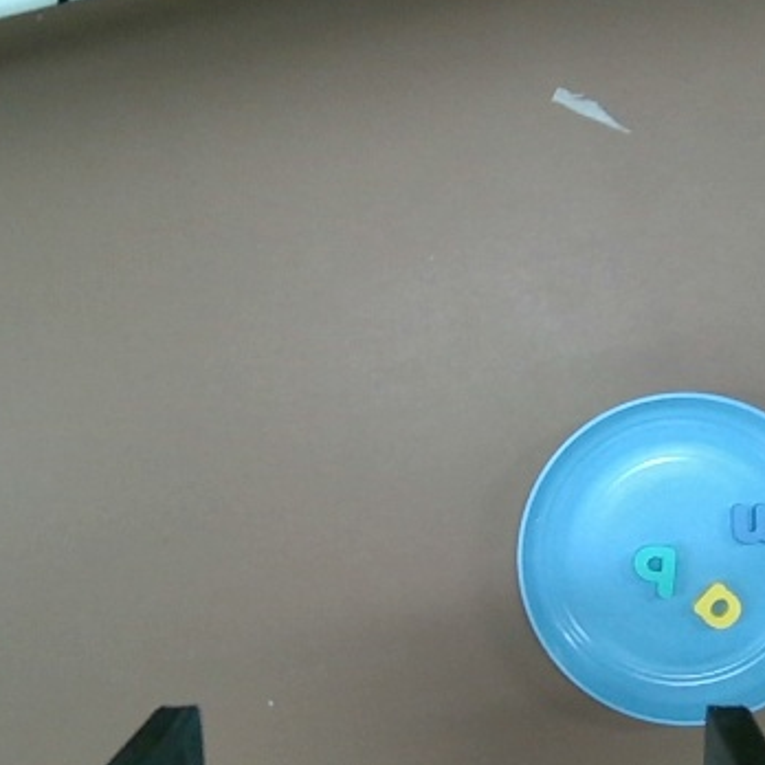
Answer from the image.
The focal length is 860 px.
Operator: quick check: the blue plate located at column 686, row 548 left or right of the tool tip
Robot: Right
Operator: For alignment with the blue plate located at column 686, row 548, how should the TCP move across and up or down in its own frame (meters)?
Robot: Right: 0.118 meters, down: 0.059 meters
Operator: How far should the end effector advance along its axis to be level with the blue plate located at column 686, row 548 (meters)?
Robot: About 0.356 meters
